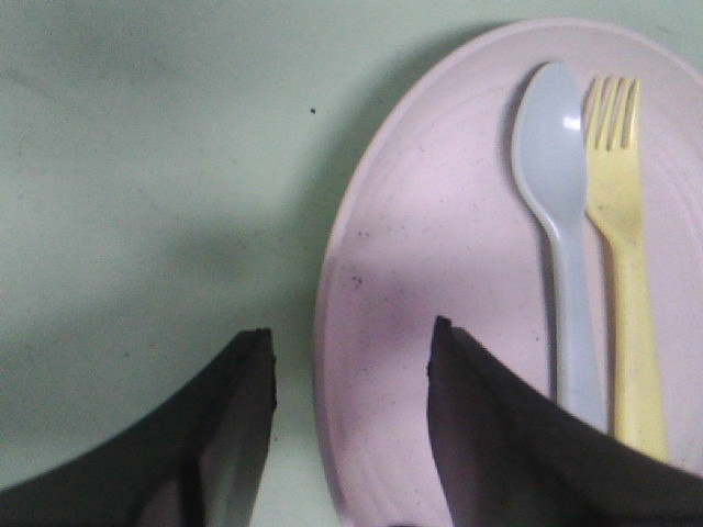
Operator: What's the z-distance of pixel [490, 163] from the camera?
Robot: 7.0 inches.
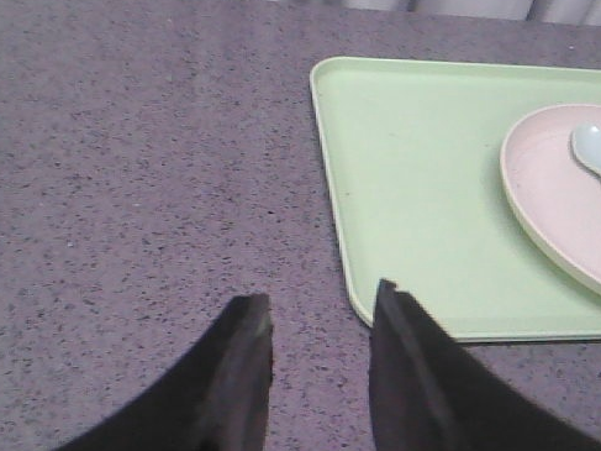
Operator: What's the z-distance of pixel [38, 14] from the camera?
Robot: 19.9 inches.
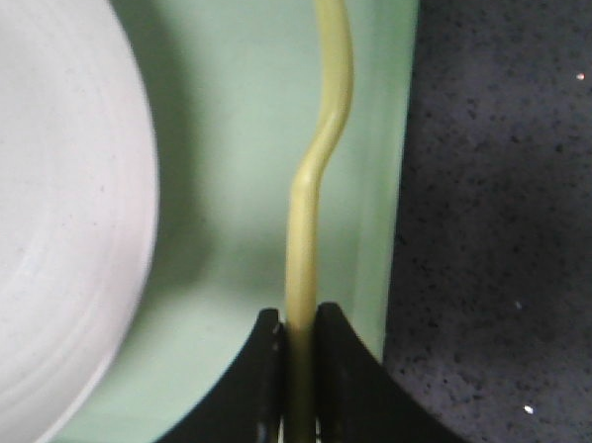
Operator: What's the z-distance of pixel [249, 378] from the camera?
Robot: 3.2 inches.
